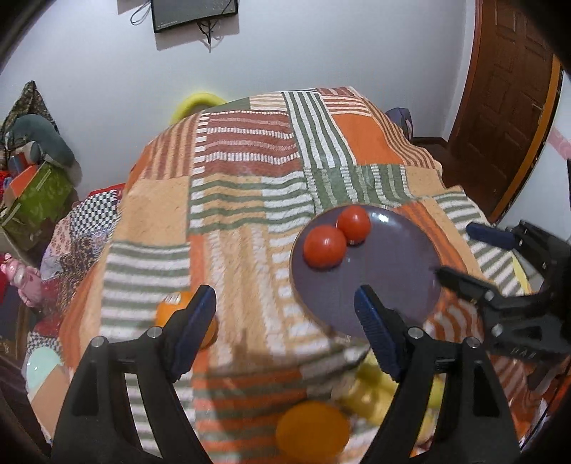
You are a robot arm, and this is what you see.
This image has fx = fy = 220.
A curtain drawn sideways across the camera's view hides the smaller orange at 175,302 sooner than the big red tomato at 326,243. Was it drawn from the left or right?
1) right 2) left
2) left

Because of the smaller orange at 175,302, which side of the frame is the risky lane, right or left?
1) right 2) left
2) left

